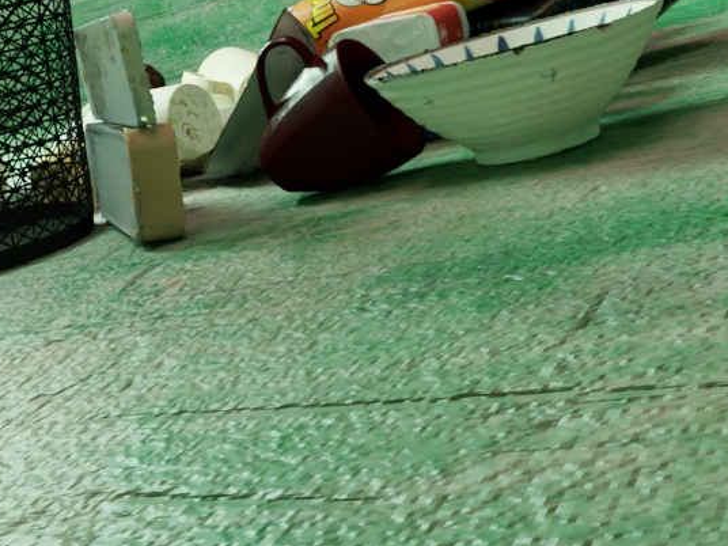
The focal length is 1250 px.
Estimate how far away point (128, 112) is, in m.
0.845
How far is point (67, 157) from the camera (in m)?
1.068
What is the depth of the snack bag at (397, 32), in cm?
92.1
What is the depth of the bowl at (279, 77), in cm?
97.4
